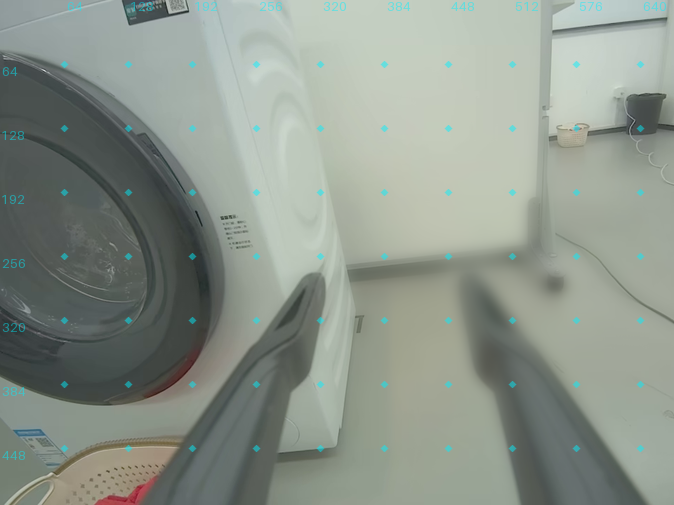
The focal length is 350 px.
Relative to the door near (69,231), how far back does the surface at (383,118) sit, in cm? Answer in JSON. {"result_cm": 45.7}
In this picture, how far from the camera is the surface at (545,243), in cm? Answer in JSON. {"result_cm": 101.0}
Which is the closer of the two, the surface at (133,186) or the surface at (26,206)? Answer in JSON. {"result": "surface at (133,186)"}
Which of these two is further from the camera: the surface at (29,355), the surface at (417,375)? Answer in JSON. {"result": "surface at (417,375)"}
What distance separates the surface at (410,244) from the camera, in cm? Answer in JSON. {"result_cm": 110.4}
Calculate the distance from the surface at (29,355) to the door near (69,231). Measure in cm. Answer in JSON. {"result_cm": 20.3}
